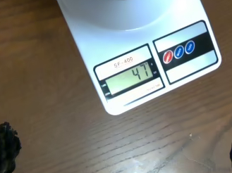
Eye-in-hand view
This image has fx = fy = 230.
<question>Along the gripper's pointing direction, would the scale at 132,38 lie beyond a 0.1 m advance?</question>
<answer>yes</answer>
